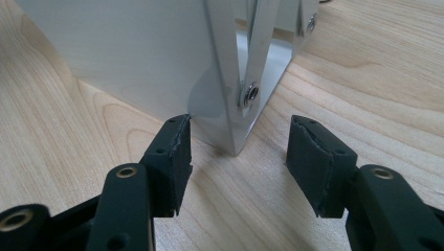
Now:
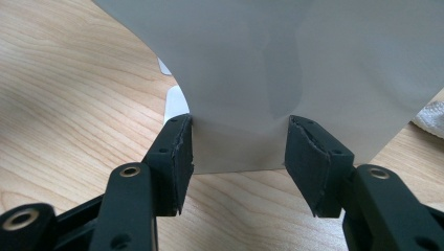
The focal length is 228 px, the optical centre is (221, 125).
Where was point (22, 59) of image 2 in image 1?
out of view
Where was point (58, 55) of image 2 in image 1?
out of view
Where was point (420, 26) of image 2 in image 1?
out of view
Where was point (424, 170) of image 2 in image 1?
out of view
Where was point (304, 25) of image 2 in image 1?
out of view
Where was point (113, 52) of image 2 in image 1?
out of view
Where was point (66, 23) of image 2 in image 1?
out of view
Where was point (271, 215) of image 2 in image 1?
hidden
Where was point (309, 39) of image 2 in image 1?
out of view
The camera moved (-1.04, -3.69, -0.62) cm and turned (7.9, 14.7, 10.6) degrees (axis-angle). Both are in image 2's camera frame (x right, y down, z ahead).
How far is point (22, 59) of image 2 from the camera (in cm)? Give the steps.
In image 1: out of view, so can't triangulate
Estimated depth ≈ 23.1 cm
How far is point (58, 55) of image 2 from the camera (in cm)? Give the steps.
In image 1: out of view, so can't triangulate
Estimated depth ≈ 23.4 cm
